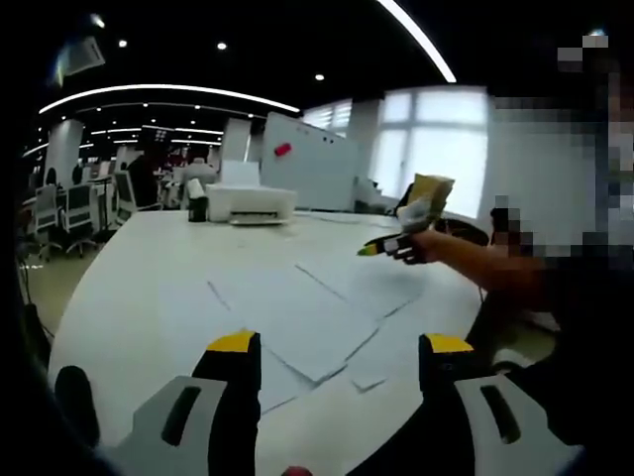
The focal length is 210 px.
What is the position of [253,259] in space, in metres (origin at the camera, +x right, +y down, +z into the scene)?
(-0.205, 0.051, 0.496)

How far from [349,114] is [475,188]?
2.522 meters

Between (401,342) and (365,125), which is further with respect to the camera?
(365,125)

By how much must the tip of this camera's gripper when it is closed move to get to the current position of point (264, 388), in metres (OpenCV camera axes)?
(-0.073, 0.107, 0.046)

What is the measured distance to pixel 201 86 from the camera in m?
2.462

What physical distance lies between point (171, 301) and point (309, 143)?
51.76 inches

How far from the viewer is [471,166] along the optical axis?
1976 mm

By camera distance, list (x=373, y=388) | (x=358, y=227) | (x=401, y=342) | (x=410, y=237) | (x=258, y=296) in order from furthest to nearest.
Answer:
(x=358, y=227) > (x=410, y=237) > (x=258, y=296) > (x=401, y=342) > (x=373, y=388)

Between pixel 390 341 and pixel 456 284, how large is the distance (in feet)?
1.252

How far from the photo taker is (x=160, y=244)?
44.1cm

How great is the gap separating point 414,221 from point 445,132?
2.459 metres

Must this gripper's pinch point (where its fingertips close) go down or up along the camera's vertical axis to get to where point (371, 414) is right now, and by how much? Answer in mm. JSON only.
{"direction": "down", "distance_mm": 131}

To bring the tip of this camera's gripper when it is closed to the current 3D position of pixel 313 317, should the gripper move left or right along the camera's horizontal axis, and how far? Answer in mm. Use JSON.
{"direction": "left", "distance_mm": 32}

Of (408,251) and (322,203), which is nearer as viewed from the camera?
(408,251)

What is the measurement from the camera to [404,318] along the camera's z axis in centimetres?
34.9

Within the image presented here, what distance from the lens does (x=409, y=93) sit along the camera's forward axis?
7.969ft

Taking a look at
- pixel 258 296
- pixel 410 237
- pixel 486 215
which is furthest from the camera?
pixel 486 215

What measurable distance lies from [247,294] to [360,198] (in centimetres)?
234.0

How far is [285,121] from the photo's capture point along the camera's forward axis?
1147 mm

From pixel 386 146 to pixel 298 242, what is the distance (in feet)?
8.807

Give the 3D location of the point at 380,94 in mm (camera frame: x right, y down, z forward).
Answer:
(747, -2343, 2758)

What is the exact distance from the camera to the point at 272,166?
1.192 m

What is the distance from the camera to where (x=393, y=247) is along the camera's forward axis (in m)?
0.495

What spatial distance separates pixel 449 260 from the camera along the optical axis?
1.433 feet

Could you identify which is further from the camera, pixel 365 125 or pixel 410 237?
pixel 365 125

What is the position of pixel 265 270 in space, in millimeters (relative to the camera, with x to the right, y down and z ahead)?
(-157, 71, 455)

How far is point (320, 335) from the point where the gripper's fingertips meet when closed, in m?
0.179
